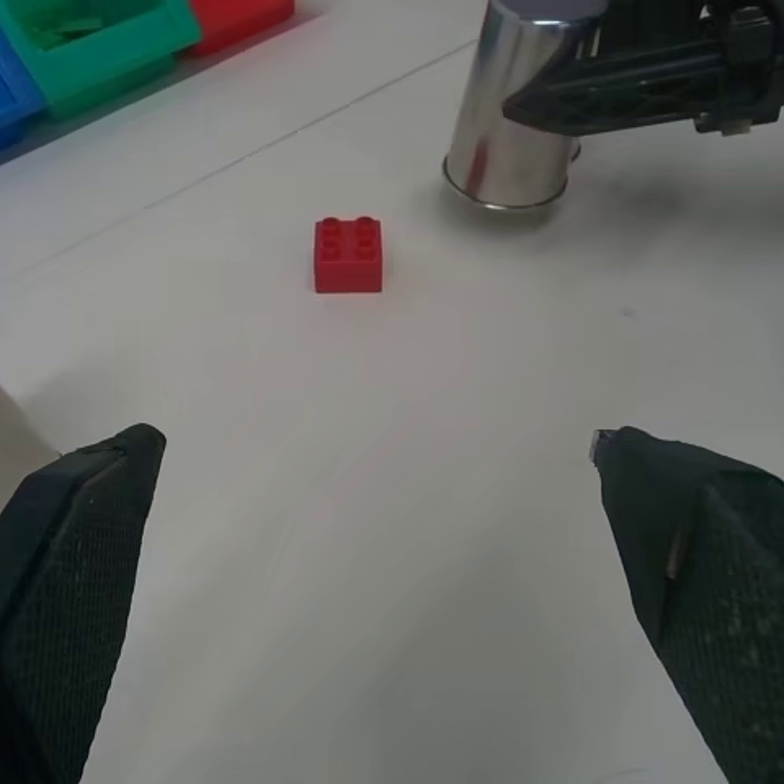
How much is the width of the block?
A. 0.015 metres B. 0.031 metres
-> B
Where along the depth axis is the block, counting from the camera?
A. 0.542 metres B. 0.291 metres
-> B
